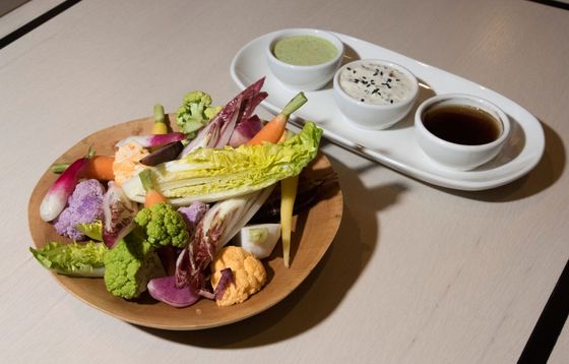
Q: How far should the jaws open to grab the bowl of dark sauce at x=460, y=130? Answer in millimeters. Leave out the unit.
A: 81
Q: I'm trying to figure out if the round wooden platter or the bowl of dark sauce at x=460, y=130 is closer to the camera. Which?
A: round wooden platter
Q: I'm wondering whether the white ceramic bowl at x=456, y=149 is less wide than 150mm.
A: yes
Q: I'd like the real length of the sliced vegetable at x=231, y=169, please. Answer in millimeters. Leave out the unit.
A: 147
